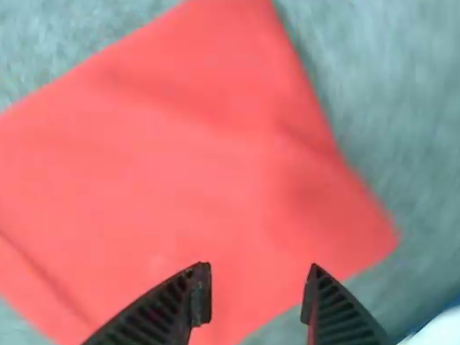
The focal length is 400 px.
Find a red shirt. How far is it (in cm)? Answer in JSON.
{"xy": [162, 174], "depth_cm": 19.9}
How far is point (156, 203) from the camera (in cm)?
20.3
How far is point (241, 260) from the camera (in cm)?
21.5
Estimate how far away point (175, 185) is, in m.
0.201
